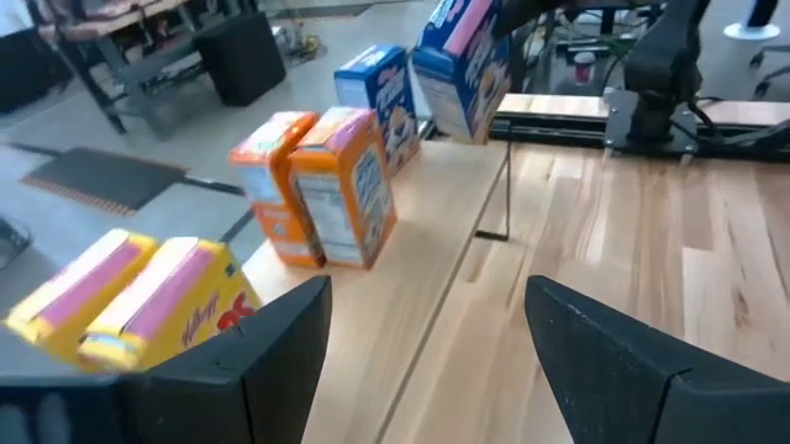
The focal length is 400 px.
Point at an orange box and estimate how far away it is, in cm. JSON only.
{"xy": [338, 167], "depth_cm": 27.7}
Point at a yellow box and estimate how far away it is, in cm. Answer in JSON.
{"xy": [190, 296], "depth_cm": 20.4}
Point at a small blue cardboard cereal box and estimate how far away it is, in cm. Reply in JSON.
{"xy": [459, 61], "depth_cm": 27.4}
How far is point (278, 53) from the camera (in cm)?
346.0
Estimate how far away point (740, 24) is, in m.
2.83
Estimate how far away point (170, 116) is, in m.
3.45
